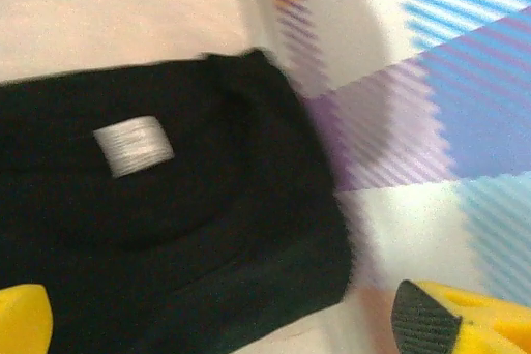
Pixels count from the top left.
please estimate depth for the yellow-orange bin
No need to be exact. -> not in the image
